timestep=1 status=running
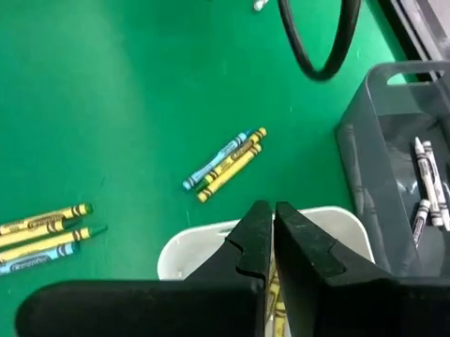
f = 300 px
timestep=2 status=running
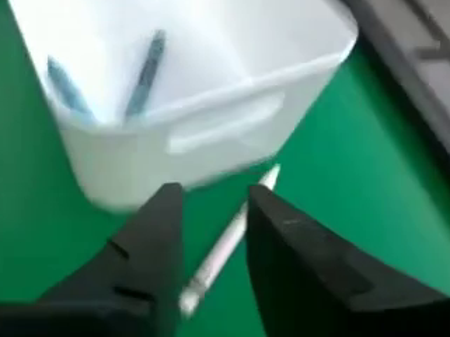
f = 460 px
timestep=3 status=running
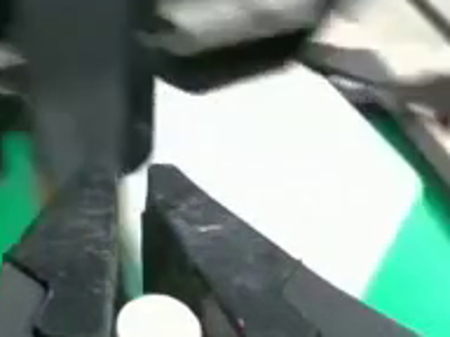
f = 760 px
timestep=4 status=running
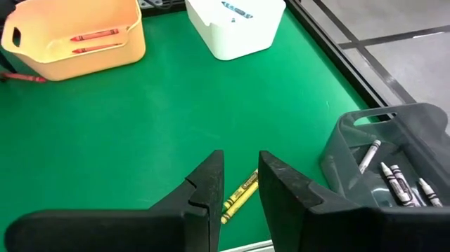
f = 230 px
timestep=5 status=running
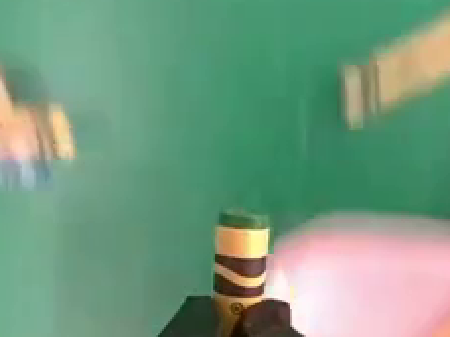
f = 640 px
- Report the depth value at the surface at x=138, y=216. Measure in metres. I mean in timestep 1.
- 0.272 m
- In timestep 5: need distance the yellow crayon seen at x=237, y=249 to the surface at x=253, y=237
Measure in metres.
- 0.003 m
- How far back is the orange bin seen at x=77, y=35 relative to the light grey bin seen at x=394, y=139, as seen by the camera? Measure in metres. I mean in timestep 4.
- 0.132 m
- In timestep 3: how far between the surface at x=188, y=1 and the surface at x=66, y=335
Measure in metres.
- 0.122 m
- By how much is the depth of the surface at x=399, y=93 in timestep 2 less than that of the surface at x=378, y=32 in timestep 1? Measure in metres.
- 0.061 m
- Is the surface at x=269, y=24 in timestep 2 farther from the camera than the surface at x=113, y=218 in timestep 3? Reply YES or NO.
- YES
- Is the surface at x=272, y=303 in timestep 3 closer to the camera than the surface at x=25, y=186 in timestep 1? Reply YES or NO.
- YES
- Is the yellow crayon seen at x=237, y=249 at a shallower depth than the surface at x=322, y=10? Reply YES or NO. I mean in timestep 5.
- YES
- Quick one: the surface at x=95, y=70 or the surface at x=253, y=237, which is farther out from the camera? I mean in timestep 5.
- the surface at x=95, y=70
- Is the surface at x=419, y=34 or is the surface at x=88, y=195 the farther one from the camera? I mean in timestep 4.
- the surface at x=419, y=34
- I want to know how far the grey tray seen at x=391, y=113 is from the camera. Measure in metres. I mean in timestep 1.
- 0.312 m
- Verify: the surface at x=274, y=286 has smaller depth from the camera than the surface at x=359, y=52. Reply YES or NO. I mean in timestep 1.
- YES
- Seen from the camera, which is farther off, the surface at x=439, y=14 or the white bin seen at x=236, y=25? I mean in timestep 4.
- the surface at x=439, y=14
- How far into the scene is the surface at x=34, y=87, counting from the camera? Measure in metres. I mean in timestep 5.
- 0.224 m
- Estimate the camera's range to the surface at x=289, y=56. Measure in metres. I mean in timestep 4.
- 0.436 m
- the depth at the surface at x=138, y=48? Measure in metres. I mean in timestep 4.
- 0.397 m
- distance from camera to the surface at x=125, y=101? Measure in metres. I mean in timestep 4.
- 0.370 m
